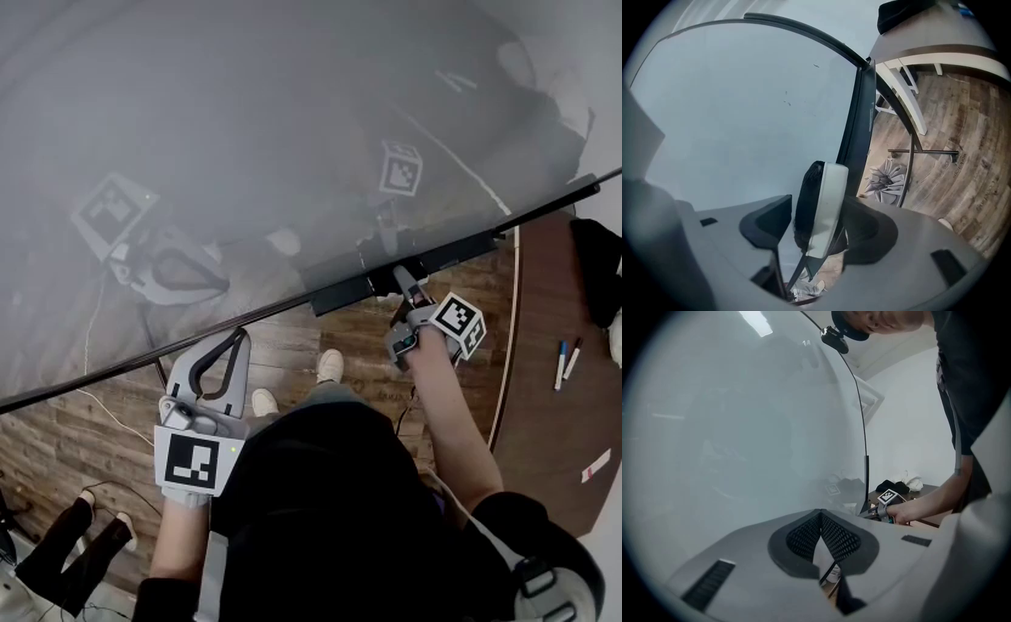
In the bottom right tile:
Pixel (888, 504) has a depth from the camera of 27.4 cm.
Between pixel (899, 504) and pixel (861, 391), the one lying at greater depth is pixel (861, 391).
Of pixel (881, 496) and pixel (901, 456), the one with the larger depth is pixel (901, 456).
